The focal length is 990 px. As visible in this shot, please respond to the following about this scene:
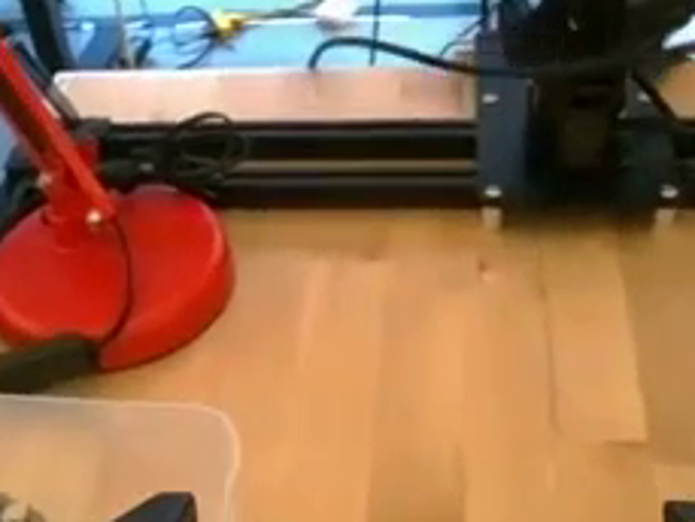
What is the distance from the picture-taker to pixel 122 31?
2.613m

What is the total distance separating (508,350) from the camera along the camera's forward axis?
0.550m

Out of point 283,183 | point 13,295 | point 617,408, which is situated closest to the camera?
point 617,408

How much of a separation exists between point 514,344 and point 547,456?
8.1 centimetres

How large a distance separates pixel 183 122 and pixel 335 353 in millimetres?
236

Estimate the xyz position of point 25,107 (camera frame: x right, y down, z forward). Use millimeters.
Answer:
(-175, -82, 541)

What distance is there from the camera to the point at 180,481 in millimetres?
480

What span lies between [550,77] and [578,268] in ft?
0.372

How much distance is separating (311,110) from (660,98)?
0.242 metres

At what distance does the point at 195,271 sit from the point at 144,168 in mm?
112

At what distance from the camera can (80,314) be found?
0.554 metres

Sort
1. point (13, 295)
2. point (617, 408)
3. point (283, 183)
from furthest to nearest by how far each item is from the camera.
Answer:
point (283, 183), point (13, 295), point (617, 408)

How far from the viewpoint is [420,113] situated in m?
0.715

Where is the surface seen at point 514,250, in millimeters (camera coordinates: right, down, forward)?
(103, -5, 615)

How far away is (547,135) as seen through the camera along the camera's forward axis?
2.038 feet

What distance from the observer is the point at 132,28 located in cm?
266.1

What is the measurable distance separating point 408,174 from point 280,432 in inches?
8.58

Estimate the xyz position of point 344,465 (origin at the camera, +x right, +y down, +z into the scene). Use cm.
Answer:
(-0.2, 10.5, 49.4)

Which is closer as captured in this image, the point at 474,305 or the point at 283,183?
the point at 474,305

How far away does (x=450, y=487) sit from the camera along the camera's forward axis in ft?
1.574

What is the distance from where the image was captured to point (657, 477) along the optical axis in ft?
1.562
